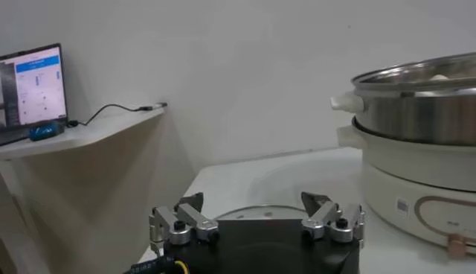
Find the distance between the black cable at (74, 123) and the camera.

671 millimeters

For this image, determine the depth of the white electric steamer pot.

287 millimeters

